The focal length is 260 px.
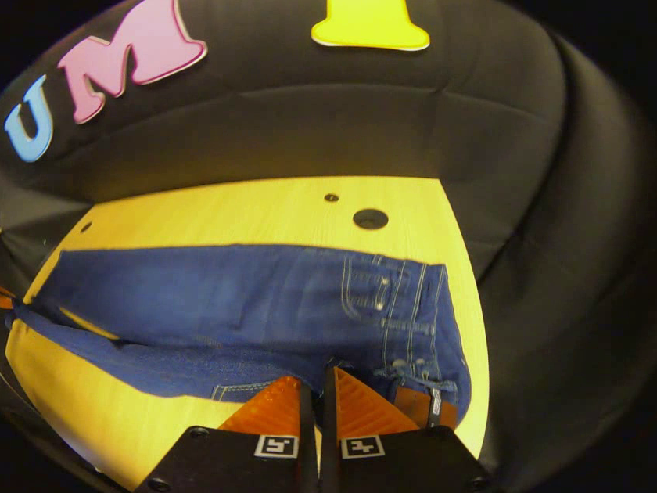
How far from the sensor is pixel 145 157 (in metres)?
0.43

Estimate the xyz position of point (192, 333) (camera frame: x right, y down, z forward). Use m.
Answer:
(-0.164, 0.119, 0.255)

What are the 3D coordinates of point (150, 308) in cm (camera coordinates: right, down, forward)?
(-25.0, 9.6, 27.8)

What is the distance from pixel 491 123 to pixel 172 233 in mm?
637

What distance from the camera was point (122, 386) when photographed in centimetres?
19.7

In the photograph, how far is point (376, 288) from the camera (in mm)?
296

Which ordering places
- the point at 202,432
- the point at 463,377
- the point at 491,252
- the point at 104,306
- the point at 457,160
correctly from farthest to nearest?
1. the point at 491,252
2. the point at 457,160
3. the point at 104,306
4. the point at 463,377
5. the point at 202,432

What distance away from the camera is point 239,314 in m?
0.28

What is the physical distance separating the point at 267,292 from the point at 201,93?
394 millimetres

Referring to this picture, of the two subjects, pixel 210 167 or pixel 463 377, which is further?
pixel 210 167

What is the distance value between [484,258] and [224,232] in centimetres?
63.9

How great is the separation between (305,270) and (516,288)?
0.53 m

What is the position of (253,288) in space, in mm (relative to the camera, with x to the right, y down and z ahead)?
(-97, 61, 308)

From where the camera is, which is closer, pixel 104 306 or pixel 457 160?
pixel 104 306

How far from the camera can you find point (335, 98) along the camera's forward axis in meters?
0.33

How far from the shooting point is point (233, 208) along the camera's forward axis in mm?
455

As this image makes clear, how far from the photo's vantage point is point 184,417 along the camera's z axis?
0.18 meters

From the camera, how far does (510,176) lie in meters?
0.39

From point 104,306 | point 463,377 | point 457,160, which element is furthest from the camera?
point 457,160

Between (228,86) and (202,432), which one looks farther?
(228,86)

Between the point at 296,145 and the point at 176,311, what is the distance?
1.201ft

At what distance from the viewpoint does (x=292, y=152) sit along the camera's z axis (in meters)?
0.43

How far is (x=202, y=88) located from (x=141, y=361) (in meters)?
0.48
